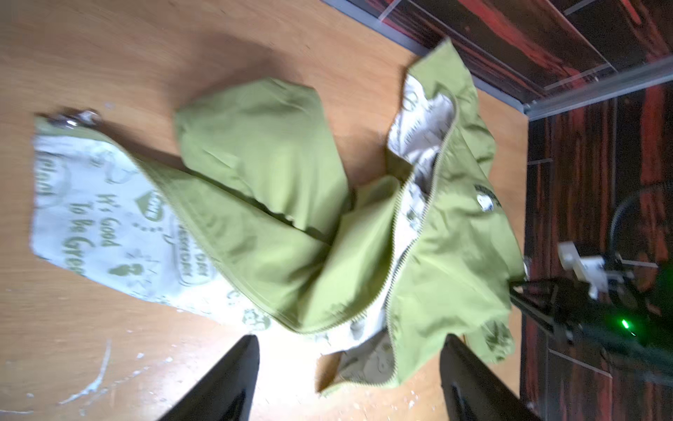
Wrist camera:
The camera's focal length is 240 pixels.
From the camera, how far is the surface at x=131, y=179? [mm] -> 230 mm
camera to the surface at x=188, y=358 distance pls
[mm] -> 256 mm
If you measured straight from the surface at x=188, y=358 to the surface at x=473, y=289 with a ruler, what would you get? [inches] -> 15.1 in
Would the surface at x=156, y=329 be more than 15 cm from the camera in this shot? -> yes
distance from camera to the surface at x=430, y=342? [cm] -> 35.5 cm
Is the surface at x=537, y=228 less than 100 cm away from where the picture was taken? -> yes
